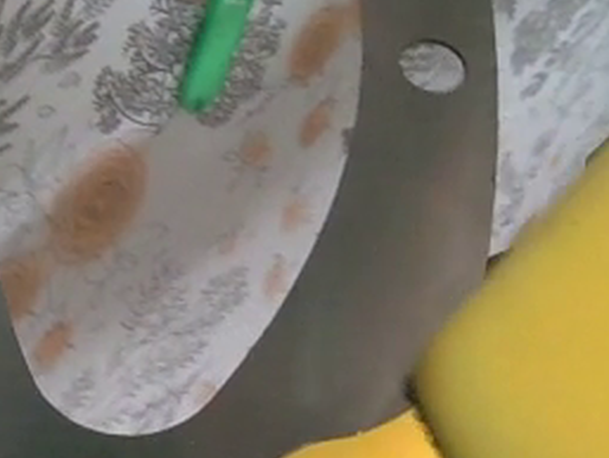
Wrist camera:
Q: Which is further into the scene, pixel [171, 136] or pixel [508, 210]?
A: pixel [508, 210]
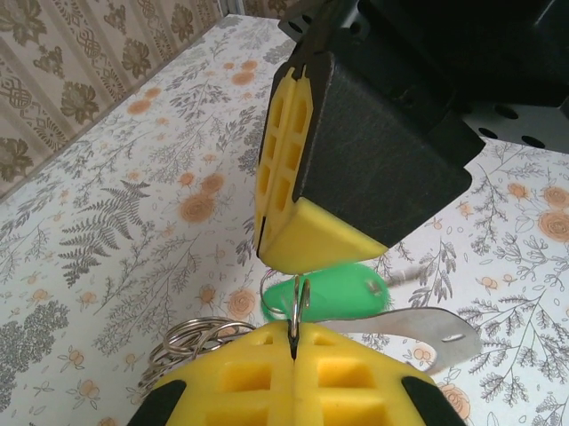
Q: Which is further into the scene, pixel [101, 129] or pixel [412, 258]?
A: pixel [101, 129]
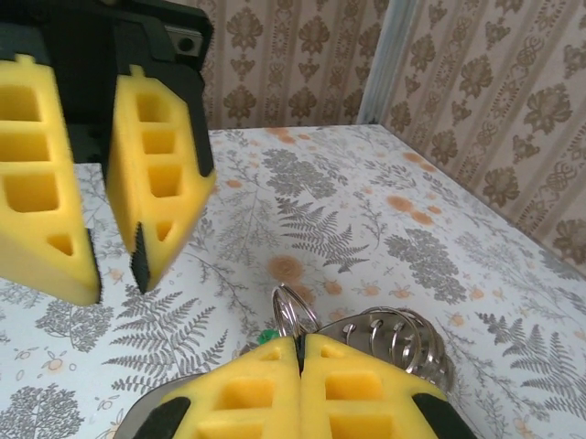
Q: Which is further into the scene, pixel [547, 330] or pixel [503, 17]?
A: pixel [503, 17]
